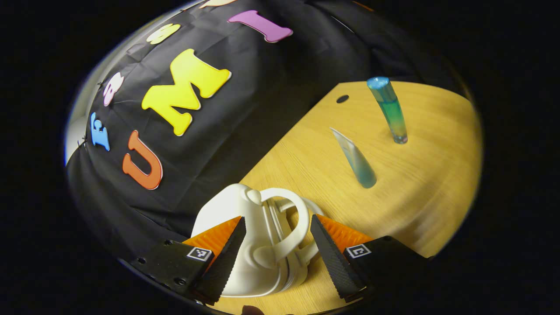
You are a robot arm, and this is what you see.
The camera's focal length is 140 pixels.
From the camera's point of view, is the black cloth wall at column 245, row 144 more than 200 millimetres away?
yes
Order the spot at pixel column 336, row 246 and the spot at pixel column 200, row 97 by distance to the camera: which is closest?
the spot at pixel column 336, row 246
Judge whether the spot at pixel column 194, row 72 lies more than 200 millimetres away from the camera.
yes
